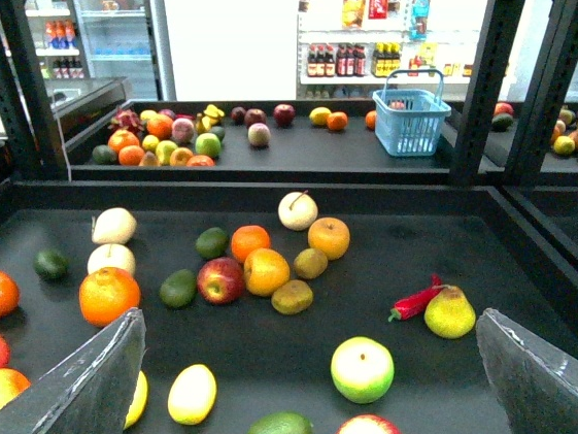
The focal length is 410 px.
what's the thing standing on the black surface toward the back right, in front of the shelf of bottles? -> it's a light blue plastic basket with a handle.
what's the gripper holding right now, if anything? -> nothing, it's empty
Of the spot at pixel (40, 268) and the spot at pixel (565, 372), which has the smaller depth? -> the spot at pixel (565, 372)
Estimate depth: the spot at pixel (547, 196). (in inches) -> about 41.0 inches
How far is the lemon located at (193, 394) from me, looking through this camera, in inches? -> about 20.0 inches
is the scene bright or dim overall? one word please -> bright
